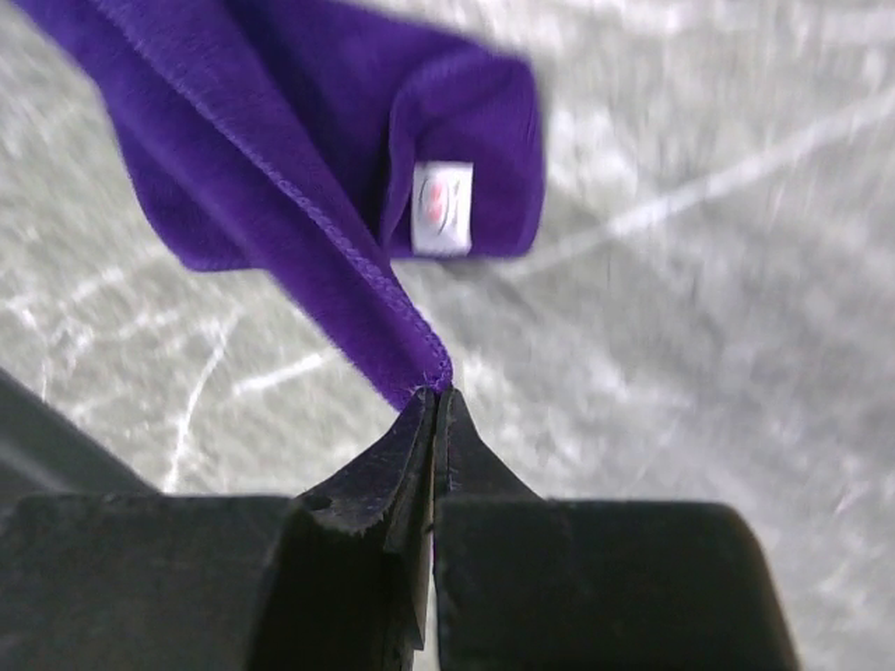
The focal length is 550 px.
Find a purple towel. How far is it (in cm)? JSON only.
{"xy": [277, 122], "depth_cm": 18.6}
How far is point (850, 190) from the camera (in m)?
0.192
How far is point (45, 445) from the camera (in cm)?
33.7
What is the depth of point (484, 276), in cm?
23.3
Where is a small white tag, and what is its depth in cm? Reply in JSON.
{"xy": [442, 185], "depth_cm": 21.1}
